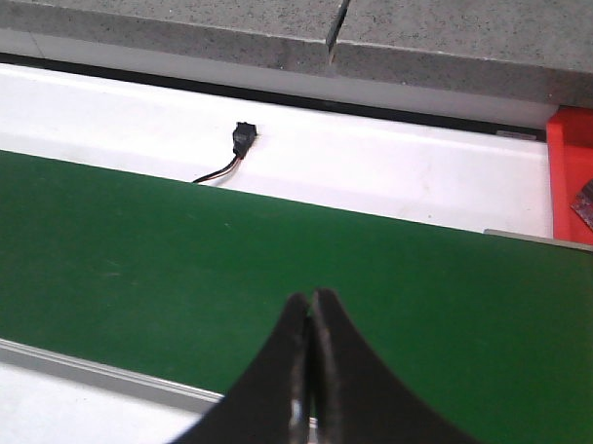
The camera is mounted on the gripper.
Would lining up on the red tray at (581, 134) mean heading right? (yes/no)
yes
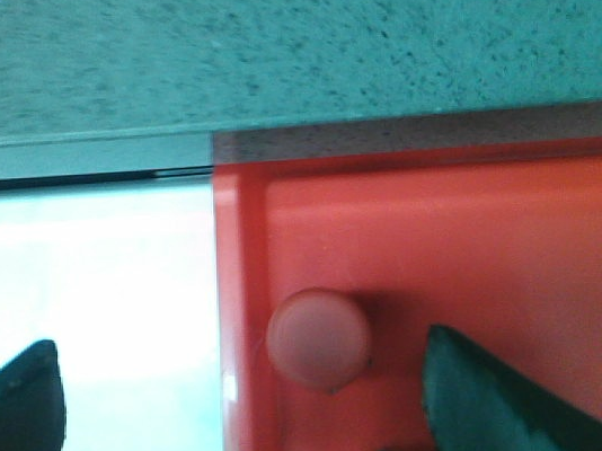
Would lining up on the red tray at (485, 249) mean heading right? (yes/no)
yes
